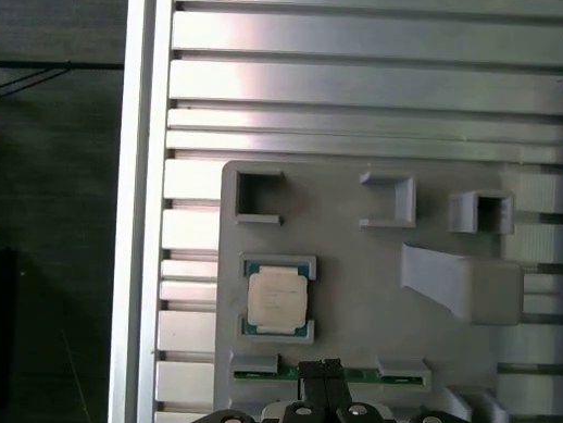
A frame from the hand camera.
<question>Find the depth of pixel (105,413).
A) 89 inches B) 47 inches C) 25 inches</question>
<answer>B)</answer>
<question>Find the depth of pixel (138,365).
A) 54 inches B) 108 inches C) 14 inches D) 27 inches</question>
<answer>C)</answer>
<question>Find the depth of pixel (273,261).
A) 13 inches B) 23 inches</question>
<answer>A)</answer>
